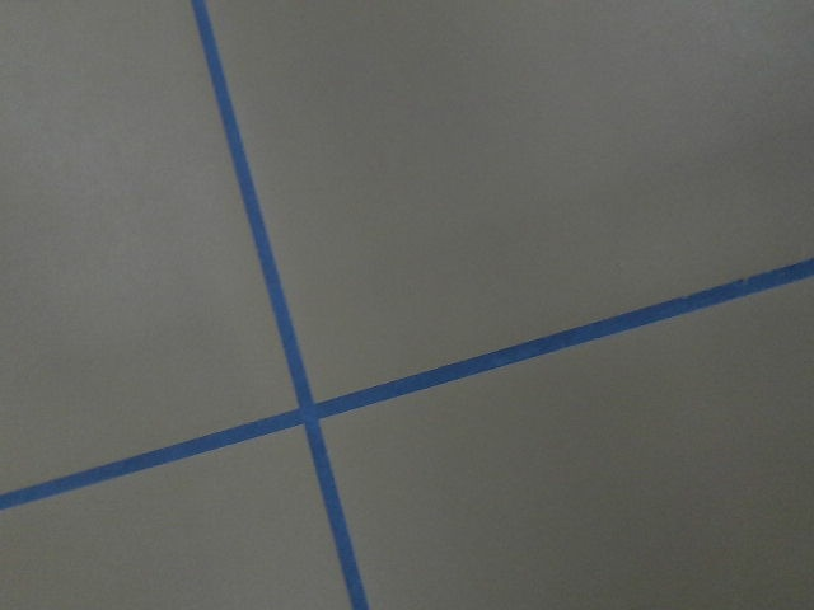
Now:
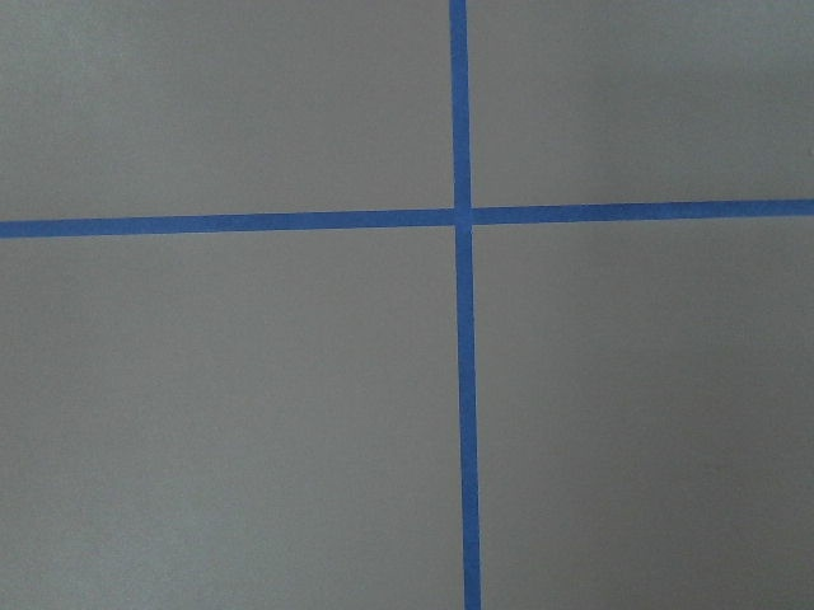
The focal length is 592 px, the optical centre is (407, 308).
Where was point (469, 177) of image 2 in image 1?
[309, 375]
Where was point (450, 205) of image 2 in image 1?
[295, 406]
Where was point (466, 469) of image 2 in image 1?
out of view
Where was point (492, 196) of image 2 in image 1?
[333, 387]
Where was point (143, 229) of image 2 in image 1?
[44, 494]
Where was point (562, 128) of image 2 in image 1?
[380, 309]
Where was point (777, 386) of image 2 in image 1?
[669, 507]
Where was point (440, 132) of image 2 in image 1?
[274, 342]
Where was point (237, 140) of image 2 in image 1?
[106, 396]
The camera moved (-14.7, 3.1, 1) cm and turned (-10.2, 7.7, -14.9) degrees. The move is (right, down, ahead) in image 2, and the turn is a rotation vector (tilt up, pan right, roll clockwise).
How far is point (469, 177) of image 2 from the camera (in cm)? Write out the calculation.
Match in image 1: (309, 375)
Lens distortion: small
Corrected for the turn = (309, 375) rotated by (10.2, -7.7, 14.9) degrees = (225, 232)
Disparity in x = 225 − 469 = -244 px
Pixels from centre = 225 − 407 = -182 px
Depth = (focal length × move right − pixels from centre × move ahead) / disparity = (592 × (-14.7) − (-182) × 1) / (-244) = (-8702.4 − (-182)) / (-244) = -8520.4 / (-244) = 34.9 cm
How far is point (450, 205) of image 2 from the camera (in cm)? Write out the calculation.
Match in image 1: (295, 406)
Lens distortion: small
Corrected for the turn = (295, 406) rotated by (10.2, -7.7, 14.9) degrees = (203, 259)
Disparity in x = 203 − 450 = -247 px
Pixels from centre = 203 − 407 = -204 px
Depth = (focal length × move right − pixels from centre × move ahead) / disparity = (592 × (-14.7) − (-204) × 1) / (-247) = (-8702.4 − (-204)) / (-247) = -8498.4 / (-247) = 34.4 cm
